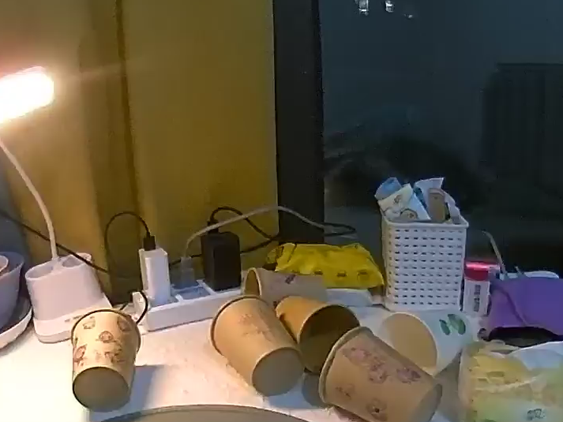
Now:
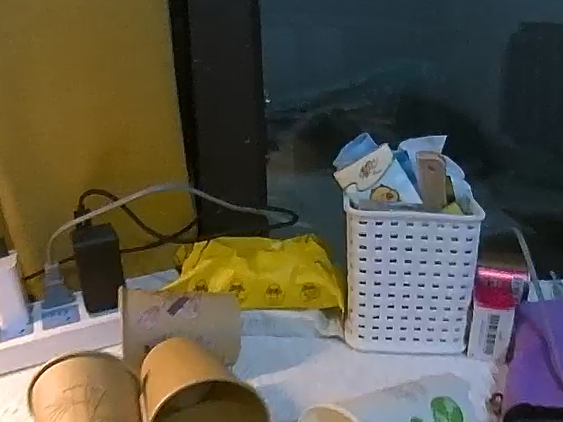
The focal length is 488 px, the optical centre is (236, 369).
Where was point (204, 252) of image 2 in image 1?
[296, 250]
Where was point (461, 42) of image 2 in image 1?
[450, 110]
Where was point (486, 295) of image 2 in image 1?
[471, 274]
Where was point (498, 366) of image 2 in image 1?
[482, 317]
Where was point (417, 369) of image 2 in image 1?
hidden
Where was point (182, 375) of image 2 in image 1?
[313, 305]
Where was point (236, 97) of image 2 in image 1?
[307, 150]
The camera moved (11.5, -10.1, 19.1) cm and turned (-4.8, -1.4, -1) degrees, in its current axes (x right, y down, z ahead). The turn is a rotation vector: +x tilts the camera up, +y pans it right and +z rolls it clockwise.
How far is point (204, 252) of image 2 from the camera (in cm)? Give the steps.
In image 1: (296, 250)
Lens distortion: small
With the camera's turn undone = (296, 250) rotated by (4.8, 1.4, 1) degrees = (312, 206)
Disparity in x = 312 - 204 = 108 px
Pixels from centre = 312 - 236 = 76 px
Depth = (focal length * move right - pixels from centre * move ahead) / disparity = (488 * 11.5 - 76 * 19.1) / 108 = (5612 - 1451.6) / 108 = 4160.4 / 108 = 38.5 cm
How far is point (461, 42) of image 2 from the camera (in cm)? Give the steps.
In image 1: (450, 110)
Lens distortion: too large to triangulate
Depth ≈ 39.0 cm
